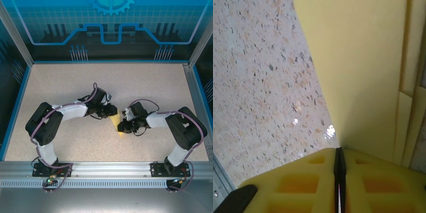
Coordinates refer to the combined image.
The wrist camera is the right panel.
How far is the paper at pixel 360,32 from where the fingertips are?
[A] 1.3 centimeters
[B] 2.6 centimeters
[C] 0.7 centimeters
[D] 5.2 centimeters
D
